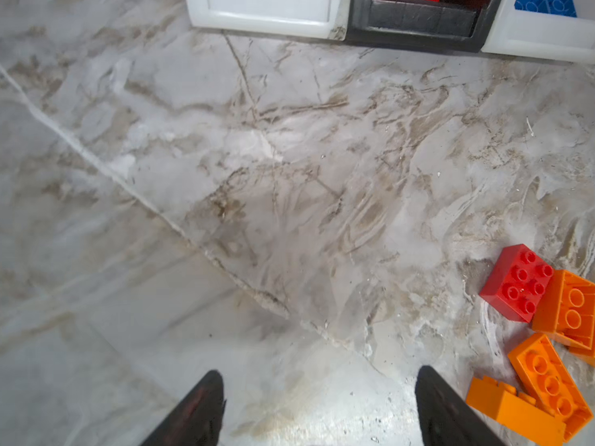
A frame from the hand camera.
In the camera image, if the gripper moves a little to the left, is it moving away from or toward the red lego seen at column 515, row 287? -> Away from.
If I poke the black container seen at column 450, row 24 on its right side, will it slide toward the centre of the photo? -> Yes.
